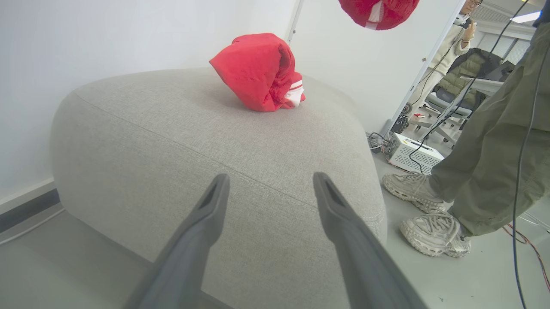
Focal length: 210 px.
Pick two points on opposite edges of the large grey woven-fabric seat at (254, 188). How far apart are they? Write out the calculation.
Physical size: about 53.3 cm
Edge pixels: (56, 188), (380, 188)
Size in the image = 380 - 56 = 324 px
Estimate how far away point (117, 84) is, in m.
0.327
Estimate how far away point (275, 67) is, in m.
0.322
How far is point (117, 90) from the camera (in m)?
0.313
